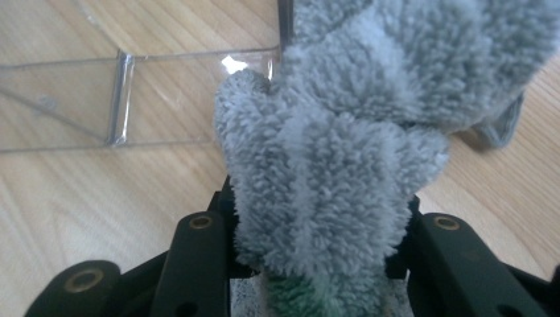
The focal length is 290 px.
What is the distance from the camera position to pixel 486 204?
119 millimetres

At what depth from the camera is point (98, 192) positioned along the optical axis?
0.128m

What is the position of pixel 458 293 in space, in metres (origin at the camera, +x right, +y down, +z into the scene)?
(0.033, 0.025, 0.052)

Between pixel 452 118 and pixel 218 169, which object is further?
pixel 218 169

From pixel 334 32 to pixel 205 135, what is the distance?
8.2cm

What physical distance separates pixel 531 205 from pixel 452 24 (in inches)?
4.00

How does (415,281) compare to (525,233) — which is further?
(525,233)

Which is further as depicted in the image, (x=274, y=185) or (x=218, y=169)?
(x=218, y=169)

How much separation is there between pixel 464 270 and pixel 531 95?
0.119 metres

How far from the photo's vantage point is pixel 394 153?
0.069 metres

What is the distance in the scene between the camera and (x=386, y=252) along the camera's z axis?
0.074 m

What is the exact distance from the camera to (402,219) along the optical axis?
7.5 cm

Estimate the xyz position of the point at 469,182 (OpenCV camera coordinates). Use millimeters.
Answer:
(81, 11, 121)

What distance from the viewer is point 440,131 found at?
7.1cm

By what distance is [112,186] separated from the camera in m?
0.128

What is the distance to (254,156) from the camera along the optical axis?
0.070 m

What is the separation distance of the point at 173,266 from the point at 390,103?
5.9 centimetres
